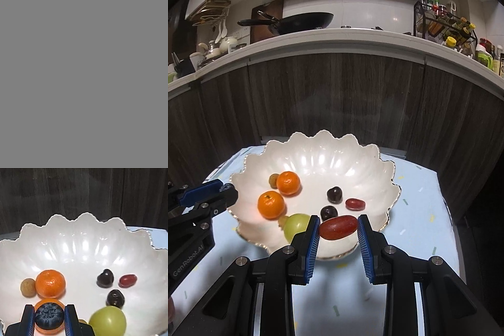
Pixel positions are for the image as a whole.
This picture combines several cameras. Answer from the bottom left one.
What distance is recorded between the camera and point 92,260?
1.103 feet

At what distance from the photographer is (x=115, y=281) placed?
300 millimetres

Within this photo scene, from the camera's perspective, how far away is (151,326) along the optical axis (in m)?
0.20

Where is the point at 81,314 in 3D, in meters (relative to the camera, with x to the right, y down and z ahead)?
(-0.002, 0.090, 0.244)

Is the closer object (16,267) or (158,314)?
(158,314)

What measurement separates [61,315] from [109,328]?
3.81 inches

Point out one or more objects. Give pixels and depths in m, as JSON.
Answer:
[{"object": "bowl", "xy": [159, 268], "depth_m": 0.266}, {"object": "blueberry", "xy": [48, 315], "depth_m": 0.111}]

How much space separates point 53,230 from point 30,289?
0.13 meters

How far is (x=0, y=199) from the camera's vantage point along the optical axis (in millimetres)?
441

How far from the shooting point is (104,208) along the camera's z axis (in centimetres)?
56.3

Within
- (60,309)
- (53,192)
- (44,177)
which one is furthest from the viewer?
(53,192)

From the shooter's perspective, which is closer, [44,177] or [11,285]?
[11,285]

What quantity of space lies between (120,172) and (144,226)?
243 millimetres

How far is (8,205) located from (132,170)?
0.40 metres

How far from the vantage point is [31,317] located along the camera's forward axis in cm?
9.9

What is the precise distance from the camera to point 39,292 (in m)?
0.25

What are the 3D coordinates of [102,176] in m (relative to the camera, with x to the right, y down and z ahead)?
(0.064, -0.226, 0.496)

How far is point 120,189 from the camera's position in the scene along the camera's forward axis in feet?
1.77
